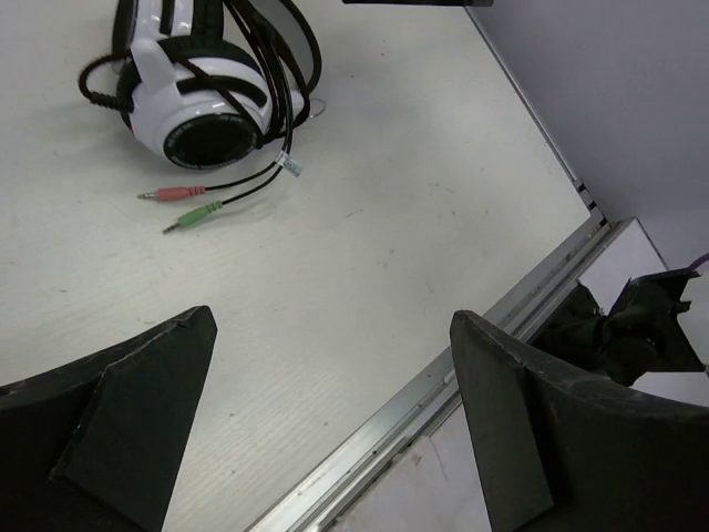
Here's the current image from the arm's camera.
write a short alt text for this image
White-and-black headphones with a bundled cable on a pale tabletop, seen between two dark gripper fingers.
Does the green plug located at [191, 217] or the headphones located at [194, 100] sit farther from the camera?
the green plug
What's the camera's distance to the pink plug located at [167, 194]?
32.4 centimeters
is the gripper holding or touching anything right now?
No, the gripper is open with nothing between its fingers.
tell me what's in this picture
A wrist-camera view of an open black gripper over a whitish table with a metal rail along its edge, with white-and-black headphones and their pink and green audio plugs lying near the top left.
